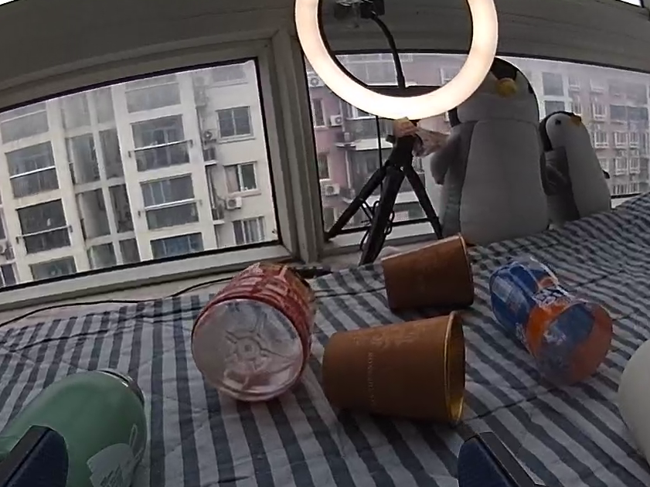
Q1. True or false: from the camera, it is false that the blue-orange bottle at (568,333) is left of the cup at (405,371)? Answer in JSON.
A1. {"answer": "true"}

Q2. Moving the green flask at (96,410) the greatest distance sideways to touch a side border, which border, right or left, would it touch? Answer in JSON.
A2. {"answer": "right"}

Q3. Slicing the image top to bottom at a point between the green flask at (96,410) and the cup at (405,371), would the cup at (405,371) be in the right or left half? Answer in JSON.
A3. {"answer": "right"}

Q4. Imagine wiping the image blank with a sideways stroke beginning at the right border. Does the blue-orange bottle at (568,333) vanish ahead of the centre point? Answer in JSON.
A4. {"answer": "yes"}

